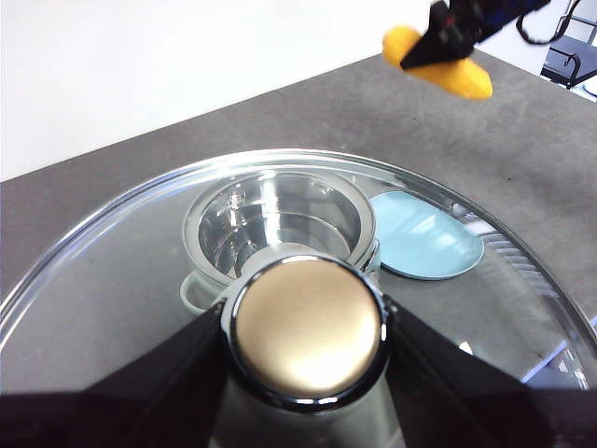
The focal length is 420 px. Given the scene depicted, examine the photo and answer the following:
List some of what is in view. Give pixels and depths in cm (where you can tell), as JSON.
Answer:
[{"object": "held corn", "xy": [465, 78]}, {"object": "open steamer", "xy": [280, 218]}, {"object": "glass lid", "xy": [112, 271]}, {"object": "plate", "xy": [423, 239], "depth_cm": 65.9}]

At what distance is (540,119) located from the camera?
88.2cm

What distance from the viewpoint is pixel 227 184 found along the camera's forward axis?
19.0 centimetres

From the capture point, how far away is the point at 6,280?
63.2 cm

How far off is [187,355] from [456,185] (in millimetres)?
730

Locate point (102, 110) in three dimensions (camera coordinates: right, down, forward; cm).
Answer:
(-39.0, -21.9, 81.6)

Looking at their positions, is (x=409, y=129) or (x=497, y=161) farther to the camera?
(x=409, y=129)

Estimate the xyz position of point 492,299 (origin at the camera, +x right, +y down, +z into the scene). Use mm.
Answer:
(257, 103, 586)

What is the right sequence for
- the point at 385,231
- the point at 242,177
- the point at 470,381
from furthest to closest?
the point at 385,231, the point at 242,177, the point at 470,381

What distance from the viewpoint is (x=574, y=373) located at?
0.490 feet

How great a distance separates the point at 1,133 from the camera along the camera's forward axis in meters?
0.736

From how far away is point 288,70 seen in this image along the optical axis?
1.012 metres

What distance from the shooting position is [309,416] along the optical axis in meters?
0.092

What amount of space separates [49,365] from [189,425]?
0.550m

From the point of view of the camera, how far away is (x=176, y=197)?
0.183 meters

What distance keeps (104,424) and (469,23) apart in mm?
485

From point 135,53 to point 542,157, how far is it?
0.782 metres

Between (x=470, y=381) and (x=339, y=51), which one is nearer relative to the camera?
(x=470, y=381)
